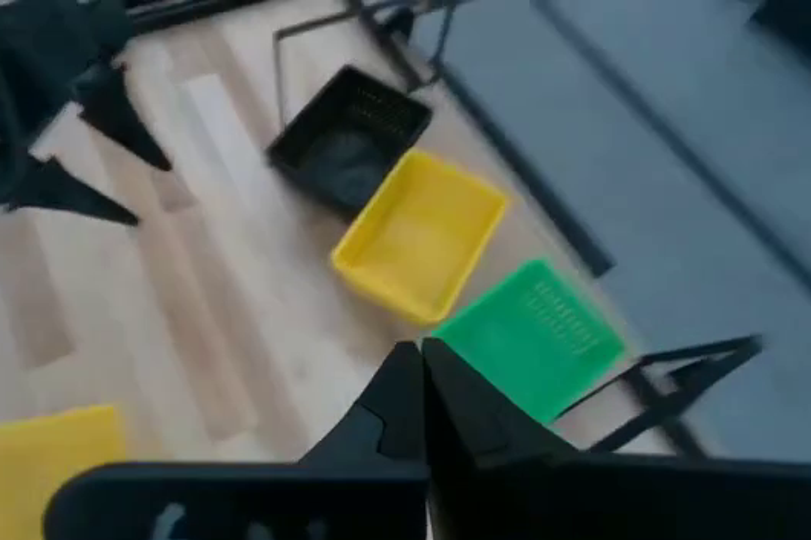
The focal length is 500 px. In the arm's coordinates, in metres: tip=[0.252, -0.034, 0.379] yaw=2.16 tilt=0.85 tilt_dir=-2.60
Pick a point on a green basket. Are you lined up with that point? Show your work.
Green basket: pixel (533, 337)
Where the gripper would land if lowered vertically: (351, 498)
Gap right in the image ≈ 0.169 m
Gap up in the image ≈ 0.140 m
Image right, in the arm's axes = (cos(yaw), sin(yaw)) = (cos(2.16), sin(2.16)) = (-0.556, 0.831)
Image up, in the arm's axes = (-sin(yaw), cos(yaw)) = (-0.831, -0.556)
Move = gap right * image right + gap up * image up = 0.169 * (-0.556, 0.831) + 0.140 * (-0.831, -0.556) = (-0.210, 0.063) m
Target = tip + move = (0.252, -0.034) + (-0.210, 0.063) = (0.042, 0.029) m
Length of the move = sqrt((-0.210)^2 + 0.063^2) = 0.219 m
Lined up (within 0.02 m)? 0.219 >= 0.02, so no
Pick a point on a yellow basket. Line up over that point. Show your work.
Yellow basket: pixel (410, 247)
Where the gripper would land if lowered vertically: (351, 498)
Gap right in the image ≈ 0.056 m
Gap up in the image ≈ 0.243 m
Image right, in the arm's axes = (cos(yaw), sin(yaw)) = (cos(2.16), sin(2.16)) = (-0.556, 0.831)
Image up, in the arm's axes = (-sin(yaw), cos(yaw)) = (-0.831, -0.556)
Move = gap right * image right + gap up * image up = 0.056 * (-0.556, 0.831) + 0.243 * (-0.831, -0.556) = (-0.233, -0.089) m
Target = tip + move = (0.252, -0.034) + (-0.233, -0.089) = (0.019, -0.123) m
Length of the move = sqrt((-0.233)^2 + (-0.089)^2) = 0.249 m
Already lined up (within 0.02 m)? 0.249 >= 0.02, so no
